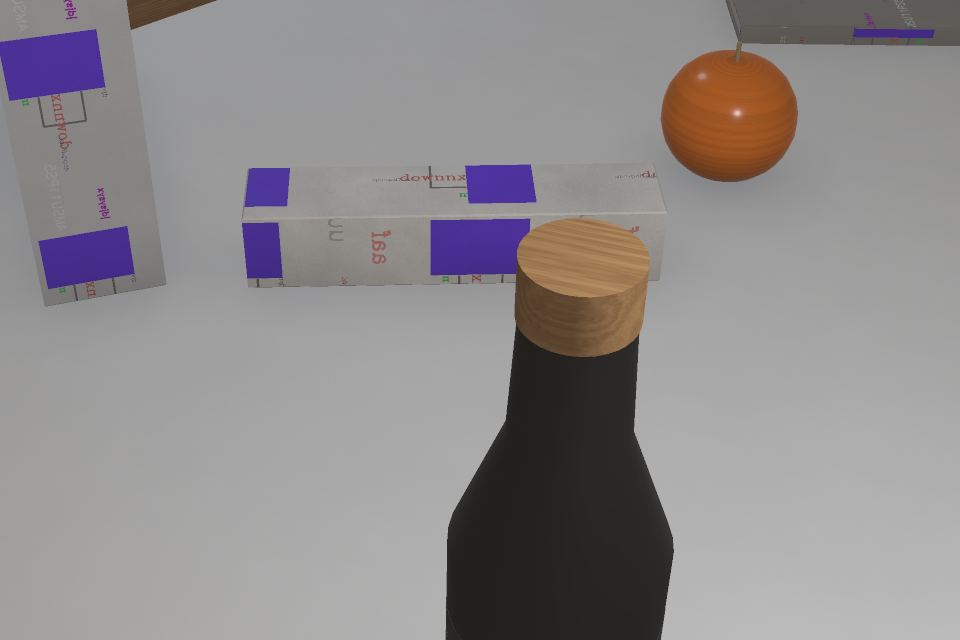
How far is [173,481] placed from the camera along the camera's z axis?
59.6 cm

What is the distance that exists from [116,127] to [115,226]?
5.1 centimetres

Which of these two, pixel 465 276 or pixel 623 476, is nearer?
pixel 623 476

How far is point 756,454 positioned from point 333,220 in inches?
8.55

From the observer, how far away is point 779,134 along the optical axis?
2.430 ft

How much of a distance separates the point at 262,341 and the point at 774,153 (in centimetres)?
27.7

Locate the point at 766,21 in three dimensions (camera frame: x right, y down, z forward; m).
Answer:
(0.174, -0.181, 0.893)

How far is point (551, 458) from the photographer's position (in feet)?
1.149

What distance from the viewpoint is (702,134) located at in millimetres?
738

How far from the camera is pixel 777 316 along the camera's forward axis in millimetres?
688

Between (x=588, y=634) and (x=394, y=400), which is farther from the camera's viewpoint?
(x=394, y=400)

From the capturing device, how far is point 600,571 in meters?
0.363

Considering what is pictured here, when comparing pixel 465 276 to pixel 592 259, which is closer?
pixel 592 259

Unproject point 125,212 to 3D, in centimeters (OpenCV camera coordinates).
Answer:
(-16.0, -4.9, 66.4)

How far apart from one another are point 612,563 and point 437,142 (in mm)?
467

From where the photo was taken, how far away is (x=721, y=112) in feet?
2.401

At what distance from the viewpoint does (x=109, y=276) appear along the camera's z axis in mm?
682
